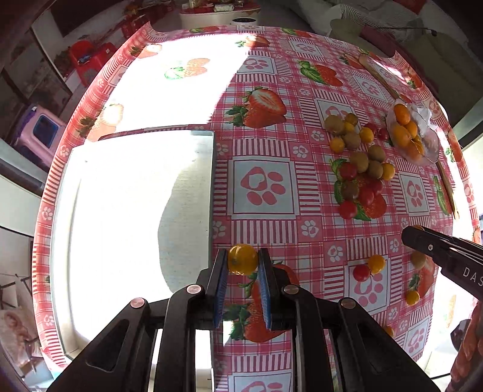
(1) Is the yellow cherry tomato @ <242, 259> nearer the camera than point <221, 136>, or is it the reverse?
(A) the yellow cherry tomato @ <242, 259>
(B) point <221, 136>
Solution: A
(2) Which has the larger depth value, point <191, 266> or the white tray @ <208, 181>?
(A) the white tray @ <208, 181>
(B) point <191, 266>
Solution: A
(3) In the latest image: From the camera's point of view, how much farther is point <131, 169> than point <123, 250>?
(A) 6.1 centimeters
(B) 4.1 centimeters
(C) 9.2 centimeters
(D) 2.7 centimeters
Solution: D
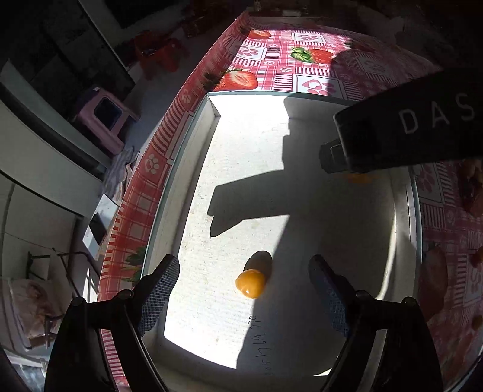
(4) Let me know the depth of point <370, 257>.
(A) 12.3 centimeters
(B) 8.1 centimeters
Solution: A
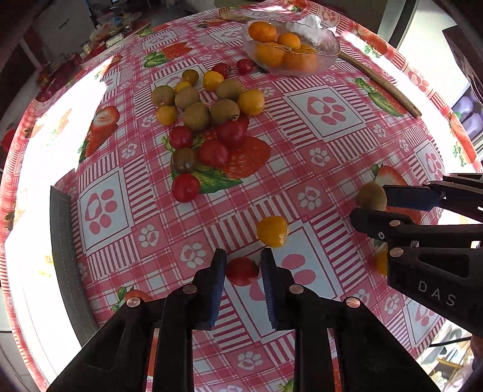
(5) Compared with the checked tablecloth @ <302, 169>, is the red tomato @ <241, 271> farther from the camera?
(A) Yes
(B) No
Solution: B
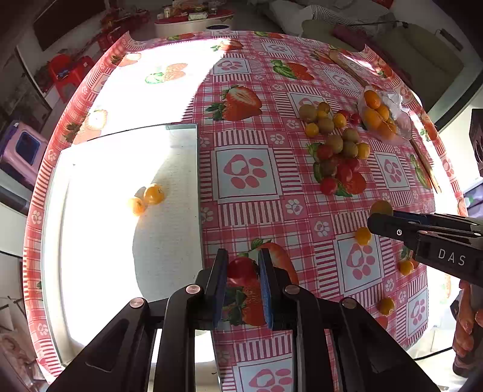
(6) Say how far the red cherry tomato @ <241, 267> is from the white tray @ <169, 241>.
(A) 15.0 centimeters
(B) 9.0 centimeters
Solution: B
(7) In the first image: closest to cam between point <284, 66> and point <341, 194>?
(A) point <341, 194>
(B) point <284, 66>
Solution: A
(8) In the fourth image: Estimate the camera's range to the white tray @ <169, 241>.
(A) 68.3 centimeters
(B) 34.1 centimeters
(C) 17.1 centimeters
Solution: C
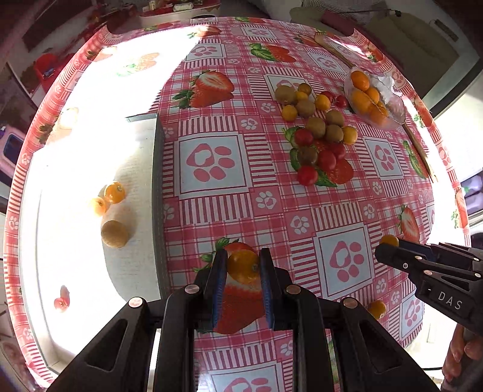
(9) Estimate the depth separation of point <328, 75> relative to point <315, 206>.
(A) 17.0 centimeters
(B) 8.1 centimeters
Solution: B
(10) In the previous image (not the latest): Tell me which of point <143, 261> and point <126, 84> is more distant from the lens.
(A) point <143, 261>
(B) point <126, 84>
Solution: B
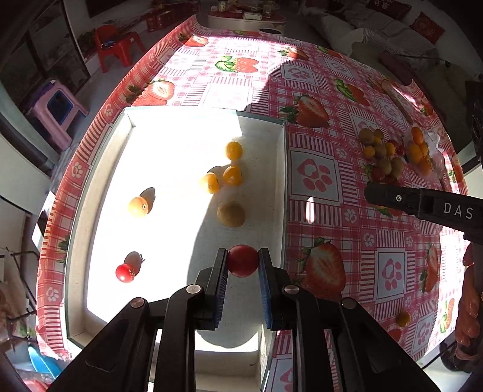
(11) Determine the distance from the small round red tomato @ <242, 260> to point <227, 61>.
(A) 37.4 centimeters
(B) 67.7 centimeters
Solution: A
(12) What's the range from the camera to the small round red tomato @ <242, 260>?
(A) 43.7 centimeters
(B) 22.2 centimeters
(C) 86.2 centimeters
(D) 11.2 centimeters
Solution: D
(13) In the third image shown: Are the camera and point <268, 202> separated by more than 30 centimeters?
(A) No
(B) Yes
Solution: A
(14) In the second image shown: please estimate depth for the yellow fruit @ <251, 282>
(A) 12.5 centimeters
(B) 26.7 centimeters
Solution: A
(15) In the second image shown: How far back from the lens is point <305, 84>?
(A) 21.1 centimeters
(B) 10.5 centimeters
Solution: A
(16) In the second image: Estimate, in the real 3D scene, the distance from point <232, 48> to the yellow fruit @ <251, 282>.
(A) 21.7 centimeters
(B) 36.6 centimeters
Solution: B
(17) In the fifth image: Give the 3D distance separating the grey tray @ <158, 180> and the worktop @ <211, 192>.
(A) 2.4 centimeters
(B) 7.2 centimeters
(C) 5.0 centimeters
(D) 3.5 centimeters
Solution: C
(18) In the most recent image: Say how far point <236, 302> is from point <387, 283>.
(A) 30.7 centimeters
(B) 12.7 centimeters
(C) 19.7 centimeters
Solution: C
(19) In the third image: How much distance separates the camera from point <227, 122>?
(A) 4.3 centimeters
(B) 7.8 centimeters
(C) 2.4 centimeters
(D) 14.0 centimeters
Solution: D
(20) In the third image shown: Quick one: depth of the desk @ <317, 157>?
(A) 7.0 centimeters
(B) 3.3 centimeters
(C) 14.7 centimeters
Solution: C
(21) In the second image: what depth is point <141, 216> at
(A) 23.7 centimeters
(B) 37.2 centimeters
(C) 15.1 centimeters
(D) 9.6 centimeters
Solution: C
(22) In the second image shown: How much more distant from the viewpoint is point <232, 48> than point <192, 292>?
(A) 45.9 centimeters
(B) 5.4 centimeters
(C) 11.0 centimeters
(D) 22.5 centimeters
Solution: C
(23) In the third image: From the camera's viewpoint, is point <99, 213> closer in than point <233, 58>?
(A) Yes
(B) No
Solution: A
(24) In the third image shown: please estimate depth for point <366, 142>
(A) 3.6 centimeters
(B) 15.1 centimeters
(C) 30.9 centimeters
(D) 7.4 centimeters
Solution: B
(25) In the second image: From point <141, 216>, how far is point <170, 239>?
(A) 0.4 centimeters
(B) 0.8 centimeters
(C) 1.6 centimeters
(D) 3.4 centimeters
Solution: D
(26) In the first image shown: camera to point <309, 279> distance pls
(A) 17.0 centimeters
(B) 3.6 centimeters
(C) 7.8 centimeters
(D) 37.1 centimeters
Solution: A
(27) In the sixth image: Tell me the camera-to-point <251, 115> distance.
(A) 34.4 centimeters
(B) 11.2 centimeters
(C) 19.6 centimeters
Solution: C
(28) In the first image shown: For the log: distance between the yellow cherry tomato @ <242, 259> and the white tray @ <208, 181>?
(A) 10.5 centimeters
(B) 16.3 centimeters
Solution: A
